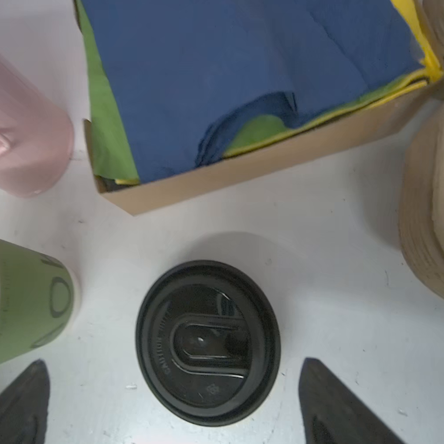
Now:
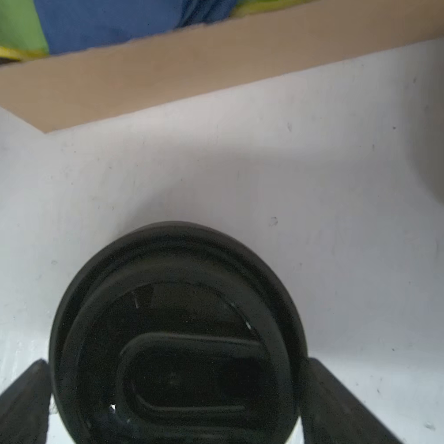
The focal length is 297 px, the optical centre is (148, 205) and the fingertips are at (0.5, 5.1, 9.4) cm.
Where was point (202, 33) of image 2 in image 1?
[207, 169]
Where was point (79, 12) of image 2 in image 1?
[153, 161]
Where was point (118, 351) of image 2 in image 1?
[171, 324]
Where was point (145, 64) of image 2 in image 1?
[181, 180]
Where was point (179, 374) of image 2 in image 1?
[202, 336]
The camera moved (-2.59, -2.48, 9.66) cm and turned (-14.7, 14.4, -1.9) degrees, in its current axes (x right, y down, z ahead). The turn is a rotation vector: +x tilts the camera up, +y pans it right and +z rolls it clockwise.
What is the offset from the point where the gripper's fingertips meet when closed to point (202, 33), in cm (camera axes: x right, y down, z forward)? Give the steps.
Same point in image 1: (207, 169)
Lens distortion: small
With the camera's turn undone = (207, 169) rotated by (14.7, -14.4, 1.9) degrees = (135, 89)
Disparity in x = 135 − 202 = -67 px
Pixels from centre = 135 − 148 = -13 px
Depth = (focal length × move right − pixels from centre × move ahead) / disparity = (297 × (-2.59) − (-13) × 9.66) / (-67) = (-769.23 − (-125.58)) / (-67) = -643.65 / (-67) = 9.6 cm
Right of the camera ≈ 1.8 cm
Down from the camera ≈ -5.2 cm
From the fingertips = (right, down, depth) − fingertips = (1.8, -5.2, 9.6) − (0.5, 5.1, 9.4) = (1.3, -10.3, 0.2) cm
Is that point where the fingertips would close? no
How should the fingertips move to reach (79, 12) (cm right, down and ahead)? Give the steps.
Same point in image 1: (153, 161)
Lens distortion: small, but non-square pixels can throw off triangulation
Depth ≈ 8.7 cm
Right of the camera ≈ -2.0 cm
Down from the camera ≈ -5.3 cm
From the fingertips = (right, down, depth) − fingertips = (-2.0, -5.3, 8.7) − (0.5, 5.1, 9.4) = (-2.5, -10.4, -0.7) cm
Is that point where the fingertips would close? no
